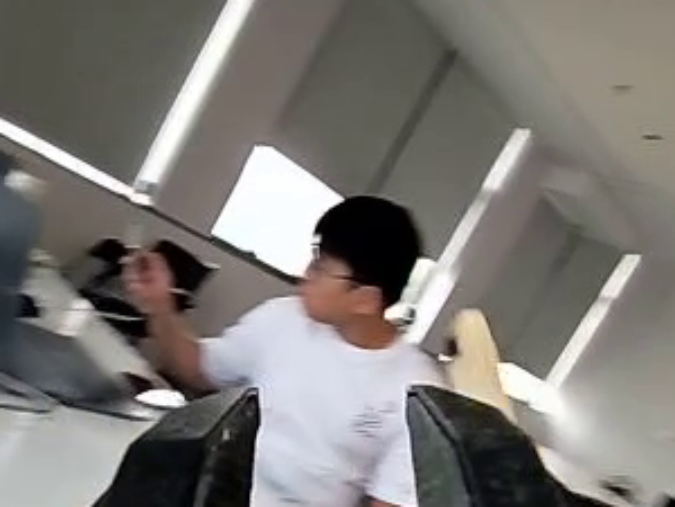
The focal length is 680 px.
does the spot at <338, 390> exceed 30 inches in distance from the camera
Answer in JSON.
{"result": true}
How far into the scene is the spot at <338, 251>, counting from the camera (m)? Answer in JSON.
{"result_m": 1.196}
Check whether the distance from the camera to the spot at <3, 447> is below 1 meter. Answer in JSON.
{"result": true}
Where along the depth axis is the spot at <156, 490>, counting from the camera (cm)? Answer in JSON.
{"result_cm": 6.5}
